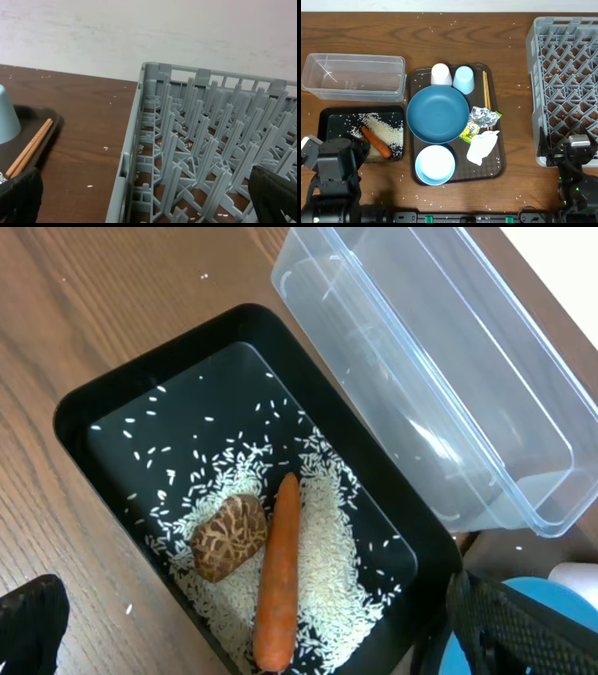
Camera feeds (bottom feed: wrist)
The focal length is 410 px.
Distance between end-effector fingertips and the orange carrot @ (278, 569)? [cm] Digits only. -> 18.8
